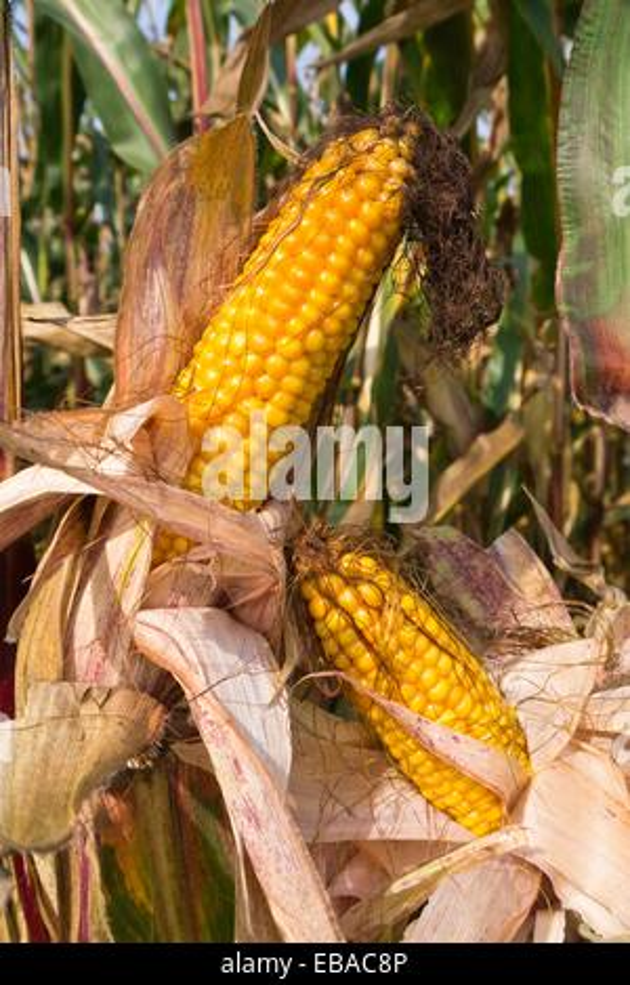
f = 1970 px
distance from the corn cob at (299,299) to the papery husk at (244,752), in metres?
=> approximately 0.165 m
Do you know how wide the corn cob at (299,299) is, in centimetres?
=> approximately 4.5 cm
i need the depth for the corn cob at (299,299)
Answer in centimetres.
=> approximately 71.6 cm
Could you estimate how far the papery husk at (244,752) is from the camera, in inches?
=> approximately 27.1 in
